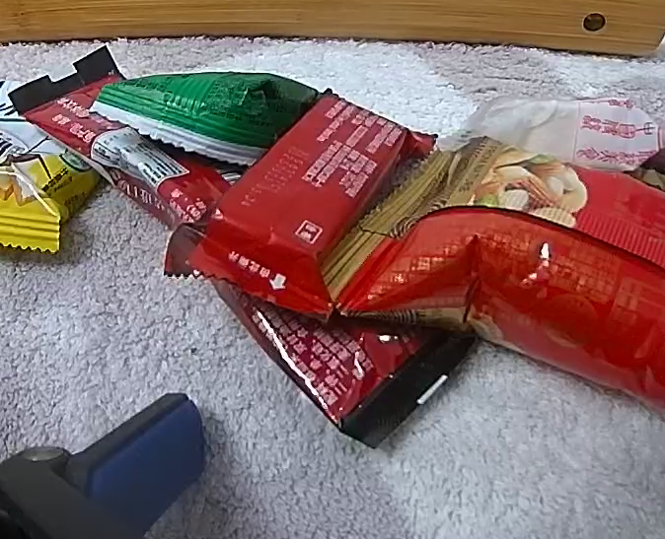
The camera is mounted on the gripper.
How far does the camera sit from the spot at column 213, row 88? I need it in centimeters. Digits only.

18.2

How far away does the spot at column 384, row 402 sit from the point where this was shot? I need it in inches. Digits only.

6.0

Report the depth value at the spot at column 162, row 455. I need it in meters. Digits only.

0.123

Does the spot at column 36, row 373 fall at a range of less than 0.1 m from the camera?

no

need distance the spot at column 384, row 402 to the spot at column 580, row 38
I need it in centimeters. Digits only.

16.3

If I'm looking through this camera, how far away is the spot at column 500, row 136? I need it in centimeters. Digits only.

17.4

